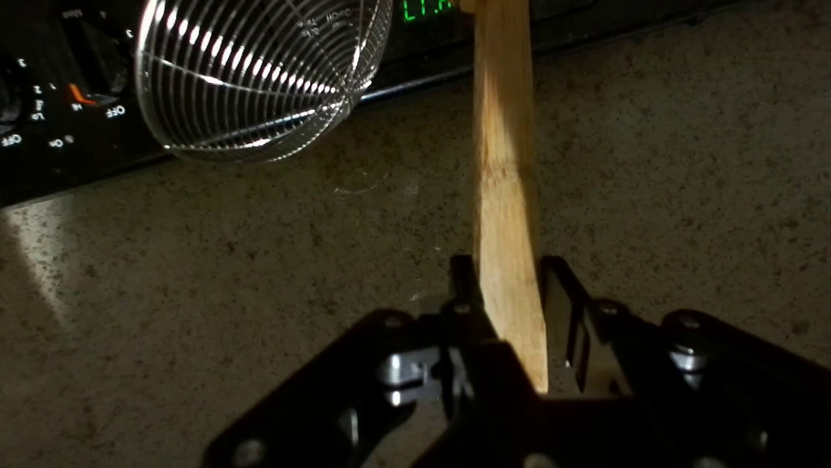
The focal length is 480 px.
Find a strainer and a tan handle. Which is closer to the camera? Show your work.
Strainer: pixel (255, 67), depth ≈ 32.5 cm
Tan handle: pixel (506, 218), depth ≈ 17.4 cm
Compare the depths: 17.4 < 32.5
Answer: tan handle
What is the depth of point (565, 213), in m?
0.456
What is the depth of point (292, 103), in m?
0.340
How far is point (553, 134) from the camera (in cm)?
45.4
